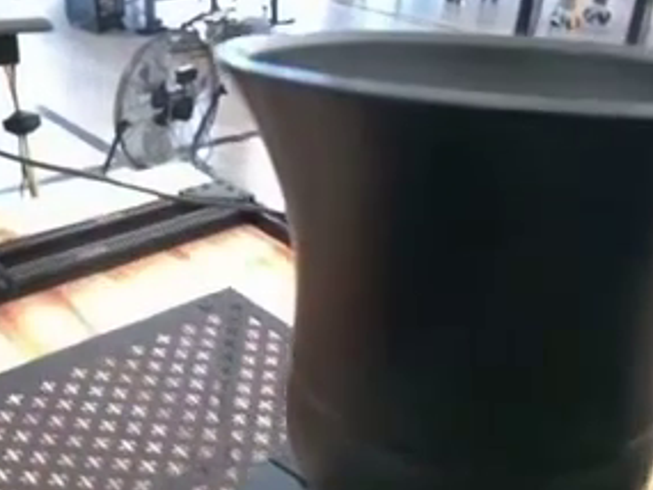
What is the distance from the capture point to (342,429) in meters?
0.07

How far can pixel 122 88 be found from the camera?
2.81 meters

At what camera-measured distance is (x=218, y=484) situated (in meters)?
0.30

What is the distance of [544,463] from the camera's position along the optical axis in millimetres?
61

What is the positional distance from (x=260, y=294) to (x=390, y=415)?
637 mm

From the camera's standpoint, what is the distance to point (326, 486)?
2.59 inches

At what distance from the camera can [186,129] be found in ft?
10.22

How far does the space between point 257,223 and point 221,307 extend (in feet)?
1.33

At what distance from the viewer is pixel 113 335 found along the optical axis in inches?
15.12

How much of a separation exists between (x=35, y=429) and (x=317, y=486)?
287 mm

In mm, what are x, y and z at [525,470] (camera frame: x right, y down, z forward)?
(16, 19, 61)

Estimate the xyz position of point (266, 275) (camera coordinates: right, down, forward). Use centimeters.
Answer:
(-5.8, 3.1, 72.6)

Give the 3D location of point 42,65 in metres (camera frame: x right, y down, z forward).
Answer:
(-1.621, -1.024, 4.237)

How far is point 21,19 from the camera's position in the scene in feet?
3.22

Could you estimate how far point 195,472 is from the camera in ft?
1.00
